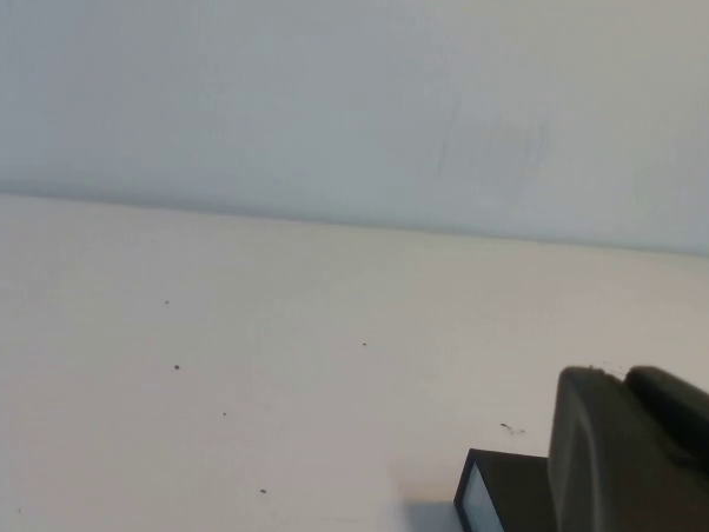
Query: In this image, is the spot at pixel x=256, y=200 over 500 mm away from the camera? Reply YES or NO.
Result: YES
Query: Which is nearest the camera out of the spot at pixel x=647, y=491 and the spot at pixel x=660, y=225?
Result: spot at pixel x=647, y=491
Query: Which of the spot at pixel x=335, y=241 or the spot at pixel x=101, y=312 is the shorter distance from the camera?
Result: spot at pixel x=101, y=312
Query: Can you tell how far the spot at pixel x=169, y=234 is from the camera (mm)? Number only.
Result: 697
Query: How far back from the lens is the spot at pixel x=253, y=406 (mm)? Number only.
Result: 445
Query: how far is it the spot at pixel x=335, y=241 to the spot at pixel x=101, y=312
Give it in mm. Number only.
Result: 292
